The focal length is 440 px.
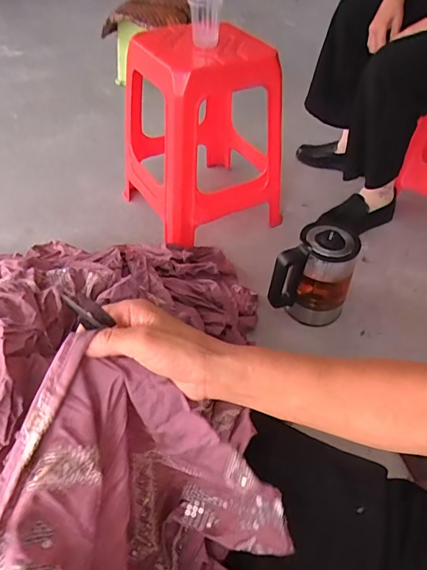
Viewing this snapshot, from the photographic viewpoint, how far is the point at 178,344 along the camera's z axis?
1.027 ft

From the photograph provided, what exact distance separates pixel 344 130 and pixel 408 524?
1.10m

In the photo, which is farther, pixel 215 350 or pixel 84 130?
pixel 84 130

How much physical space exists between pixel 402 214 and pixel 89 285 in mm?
930

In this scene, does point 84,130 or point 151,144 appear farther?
point 84,130

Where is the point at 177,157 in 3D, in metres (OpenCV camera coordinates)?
(-0.076, -0.270, 0.947)

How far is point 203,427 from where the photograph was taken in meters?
0.34

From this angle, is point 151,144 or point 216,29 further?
point 151,144

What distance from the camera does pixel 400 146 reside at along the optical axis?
1.17 metres

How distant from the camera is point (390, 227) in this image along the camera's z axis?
1.19m

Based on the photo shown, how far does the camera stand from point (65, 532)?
0.30 m

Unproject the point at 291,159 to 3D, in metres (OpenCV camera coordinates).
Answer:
(0.247, -0.396, 1.402)

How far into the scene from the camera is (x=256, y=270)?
3.780 ft

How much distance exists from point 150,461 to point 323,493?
198 mm

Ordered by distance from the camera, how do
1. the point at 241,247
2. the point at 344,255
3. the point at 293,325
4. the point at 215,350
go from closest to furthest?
1. the point at 215,350
2. the point at 344,255
3. the point at 293,325
4. the point at 241,247

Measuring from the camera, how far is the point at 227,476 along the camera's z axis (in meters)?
0.36

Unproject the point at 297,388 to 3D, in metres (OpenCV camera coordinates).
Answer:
(0.062, 0.076, 0.329)

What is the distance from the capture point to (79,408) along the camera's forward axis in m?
0.31

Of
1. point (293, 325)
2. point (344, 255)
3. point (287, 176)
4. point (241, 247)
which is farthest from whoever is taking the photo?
point (287, 176)

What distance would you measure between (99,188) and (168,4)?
78.7 cm

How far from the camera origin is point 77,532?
304 millimetres

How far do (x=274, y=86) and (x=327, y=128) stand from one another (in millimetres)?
418

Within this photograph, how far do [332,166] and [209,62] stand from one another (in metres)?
0.63
